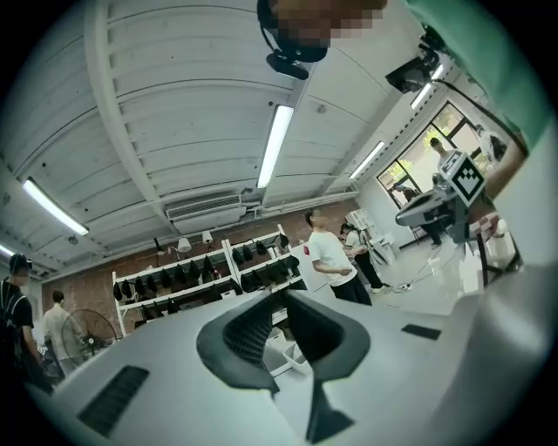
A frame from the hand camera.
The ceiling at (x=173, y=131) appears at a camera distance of 1.1m.
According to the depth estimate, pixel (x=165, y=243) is 2.3m from the camera.
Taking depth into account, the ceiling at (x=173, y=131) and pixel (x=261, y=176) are 1.3m apart.
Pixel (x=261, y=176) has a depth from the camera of 1.9m.
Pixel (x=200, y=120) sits 1.1m from the camera.
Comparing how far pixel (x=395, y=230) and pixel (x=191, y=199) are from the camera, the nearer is pixel (x=191, y=199).
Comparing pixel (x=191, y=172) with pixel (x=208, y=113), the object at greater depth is pixel (x=191, y=172).
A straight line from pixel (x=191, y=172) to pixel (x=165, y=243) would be 1.7m long.
